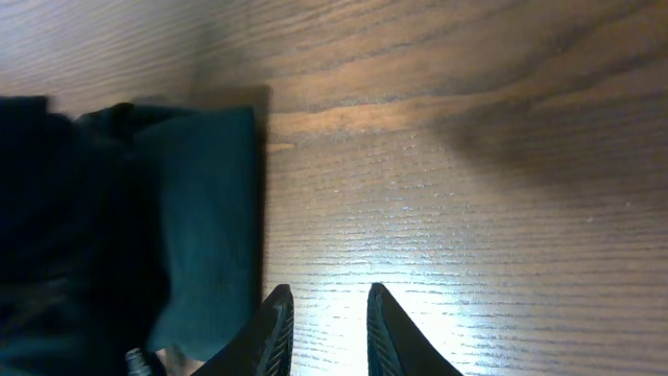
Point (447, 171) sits 0.18 m from the camera.
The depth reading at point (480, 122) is 0.18 m.
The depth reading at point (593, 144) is 0.16 m.
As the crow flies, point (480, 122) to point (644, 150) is 0.07 m.
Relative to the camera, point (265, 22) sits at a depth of 0.23 m.
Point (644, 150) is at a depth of 0.15 m.
